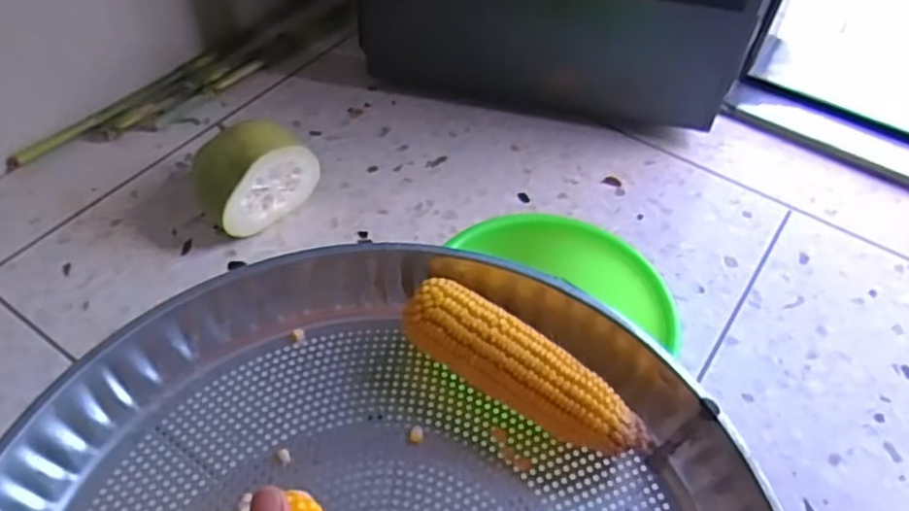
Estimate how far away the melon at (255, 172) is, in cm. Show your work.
Edge pixels: (206, 215), (308, 147)
Real size ≈ 19.2 cm
Size in the image = √((308 - 206)² + (215 - 147)²) = 123 px
Focal length ≈ 680 px
Distance = focal length · real size / size in the image = 680 · 19.2 / 123 = 106.1 cm
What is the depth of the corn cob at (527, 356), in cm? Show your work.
Edge pixels: (409, 299), (647, 449)
Real size ≈ 21.0 cm
Size in the image = √((647 - 409)² + (449 - 299)²) = 281 px
Distance = focal length · real size / size in the image = 680 · 21.0 / 281 = 50.8 cm
